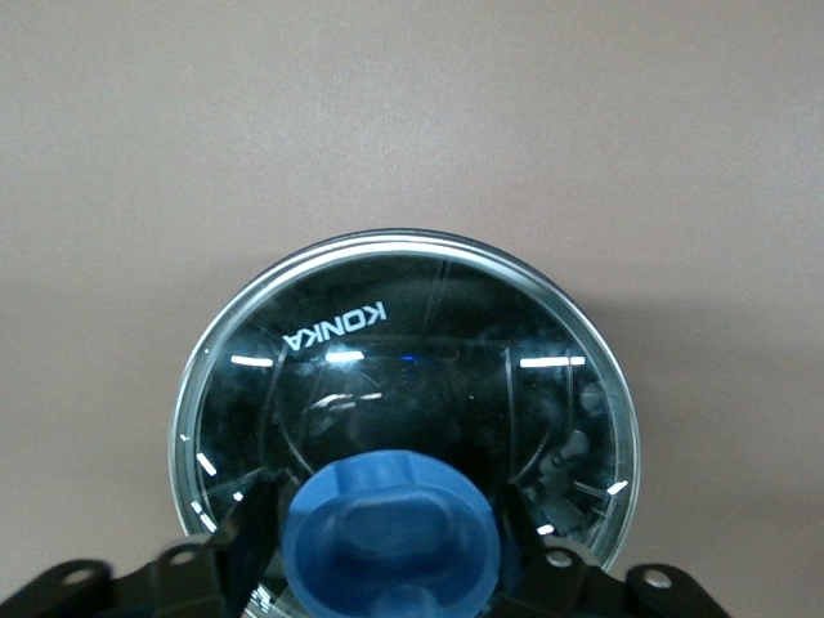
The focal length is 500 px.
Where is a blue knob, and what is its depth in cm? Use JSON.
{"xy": [392, 528], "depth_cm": 14.0}
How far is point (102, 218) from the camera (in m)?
0.26
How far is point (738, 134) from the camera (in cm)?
23.9
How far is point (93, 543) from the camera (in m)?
0.29
